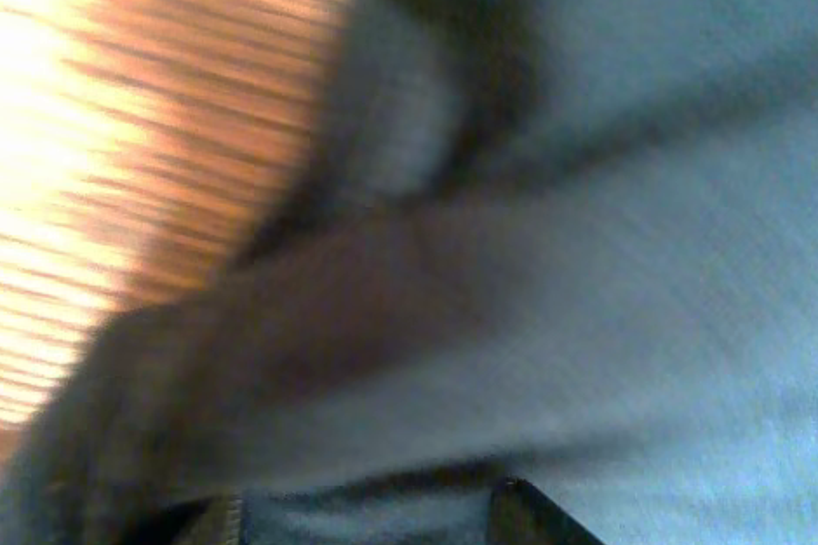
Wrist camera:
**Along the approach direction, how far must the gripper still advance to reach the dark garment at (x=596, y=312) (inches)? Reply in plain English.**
Along the tool axis, the dark garment at (x=596, y=312) sits beyond the tool tip by 0.4 inches.

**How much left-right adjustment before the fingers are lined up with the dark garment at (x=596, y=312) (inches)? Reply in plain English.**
Taken left-right from the claw, the dark garment at (x=596, y=312) is located 1.5 inches right.

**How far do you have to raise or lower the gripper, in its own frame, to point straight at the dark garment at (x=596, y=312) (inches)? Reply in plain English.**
Relative to where the jaws point in the wrist view, the dark garment at (x=596, y=312) is 1.2 inches up.

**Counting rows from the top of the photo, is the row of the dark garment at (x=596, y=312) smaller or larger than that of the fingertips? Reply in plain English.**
The row number is smaller for the dark garment at (x=596, y=312).

